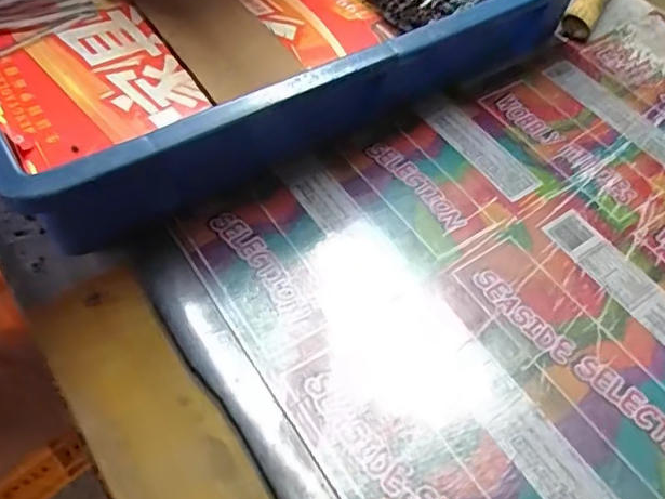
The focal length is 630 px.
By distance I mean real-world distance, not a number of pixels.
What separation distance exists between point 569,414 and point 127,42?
36.8cm

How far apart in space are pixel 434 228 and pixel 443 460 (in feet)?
0.44

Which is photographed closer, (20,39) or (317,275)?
(317,275)

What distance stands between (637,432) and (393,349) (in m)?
0.12

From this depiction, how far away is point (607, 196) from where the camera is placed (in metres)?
0.40

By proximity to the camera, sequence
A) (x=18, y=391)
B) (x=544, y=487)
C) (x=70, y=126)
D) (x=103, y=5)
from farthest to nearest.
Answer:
(x=18, y=391), (x=103, y=5), (x=70, y=126), (x=544, y=487)

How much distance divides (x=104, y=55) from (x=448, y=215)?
0.864ft

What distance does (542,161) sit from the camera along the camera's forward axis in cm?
41.5

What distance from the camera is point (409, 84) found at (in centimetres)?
39.2

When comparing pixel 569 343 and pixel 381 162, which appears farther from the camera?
pixel 381 162

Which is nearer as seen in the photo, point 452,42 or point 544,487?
point 544,487

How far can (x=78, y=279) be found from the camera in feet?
1.09

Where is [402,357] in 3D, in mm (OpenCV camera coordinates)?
(35, 54, 326)

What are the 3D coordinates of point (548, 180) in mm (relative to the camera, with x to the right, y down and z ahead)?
(140, -46, 407)

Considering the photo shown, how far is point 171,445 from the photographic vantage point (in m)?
0.29

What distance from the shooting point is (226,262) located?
35.0 centimetres

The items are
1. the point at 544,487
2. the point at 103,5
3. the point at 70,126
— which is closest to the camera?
the point at 544,487

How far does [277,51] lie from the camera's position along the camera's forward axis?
459 millimetres

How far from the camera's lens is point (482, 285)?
357mm

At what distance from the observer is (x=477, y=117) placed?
1.414 feet

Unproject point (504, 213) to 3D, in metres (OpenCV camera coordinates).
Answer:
(0.106, -0.023, 0.387)

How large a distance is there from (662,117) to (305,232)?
0.926 feet

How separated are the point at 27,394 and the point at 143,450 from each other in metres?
0.35
